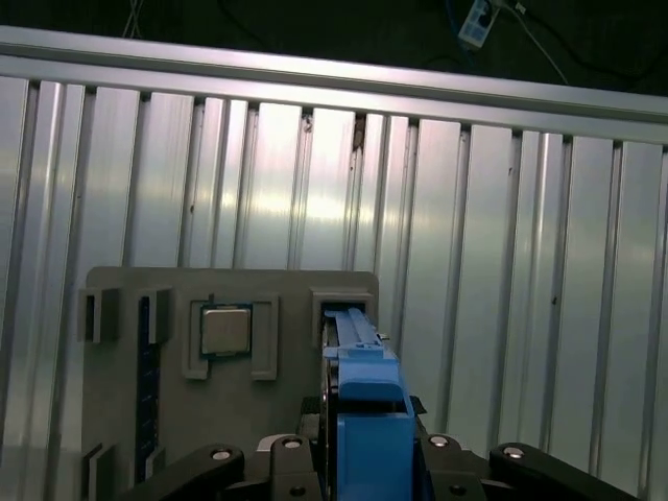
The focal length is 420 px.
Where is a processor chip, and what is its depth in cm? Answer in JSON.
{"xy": [227, 330], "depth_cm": 28.5}
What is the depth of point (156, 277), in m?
0.29
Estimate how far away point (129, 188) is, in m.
0.30
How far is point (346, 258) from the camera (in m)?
0.31
